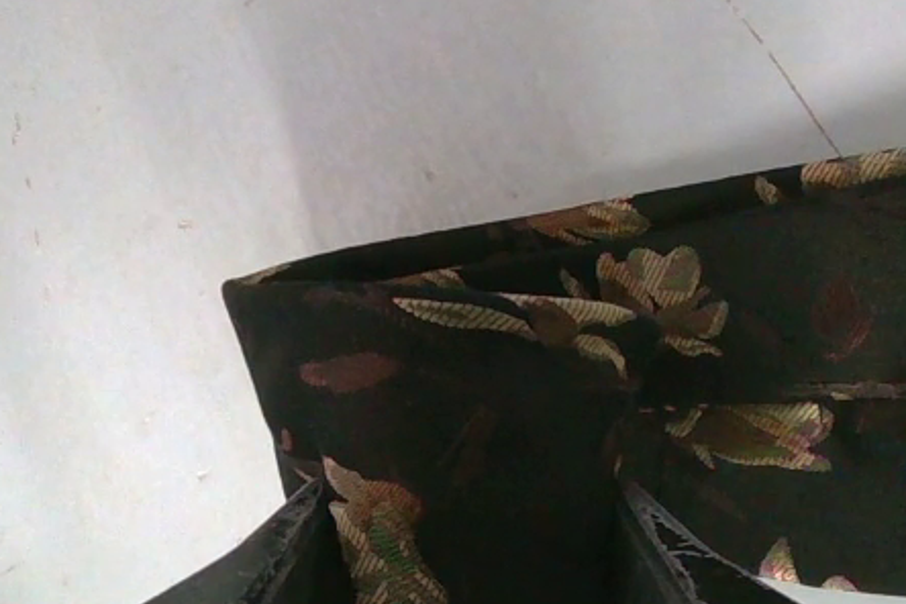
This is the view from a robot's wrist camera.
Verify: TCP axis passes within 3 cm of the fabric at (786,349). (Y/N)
N.
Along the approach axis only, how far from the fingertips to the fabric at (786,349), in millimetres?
About 17 mm.
